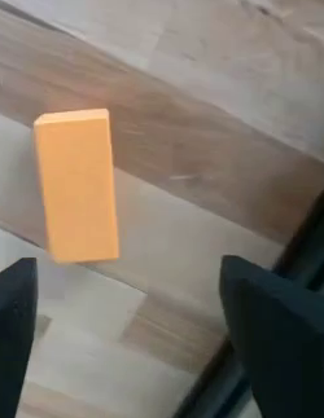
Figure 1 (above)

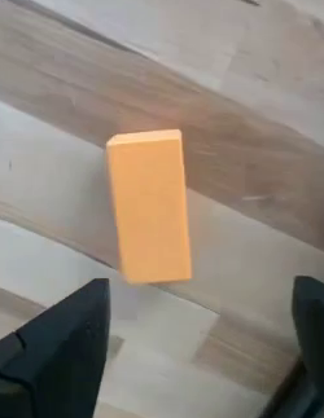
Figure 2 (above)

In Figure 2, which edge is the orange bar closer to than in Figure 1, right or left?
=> Right
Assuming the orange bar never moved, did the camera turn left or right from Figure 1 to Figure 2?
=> Left
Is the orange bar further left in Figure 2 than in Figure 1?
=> No
